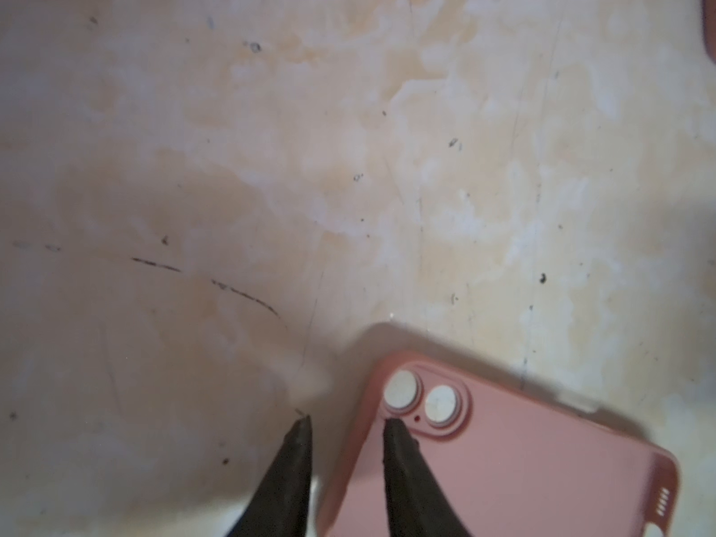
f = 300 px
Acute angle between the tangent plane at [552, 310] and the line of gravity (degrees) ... 90
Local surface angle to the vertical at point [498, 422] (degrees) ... 90
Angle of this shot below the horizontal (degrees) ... 75
